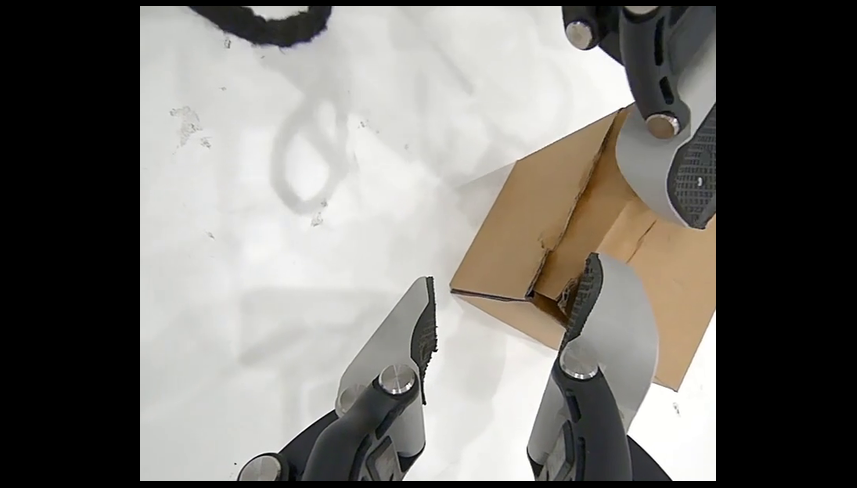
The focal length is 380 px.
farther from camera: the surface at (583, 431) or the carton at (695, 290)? the carton at (695, 290)
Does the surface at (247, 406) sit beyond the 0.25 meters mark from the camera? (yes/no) no
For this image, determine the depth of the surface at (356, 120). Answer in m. approximately 0.191 meters
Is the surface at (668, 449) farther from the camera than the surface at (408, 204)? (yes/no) yes
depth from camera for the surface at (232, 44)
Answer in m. approximately 0.179 meters
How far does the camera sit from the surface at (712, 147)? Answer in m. approximately 0.100 meters
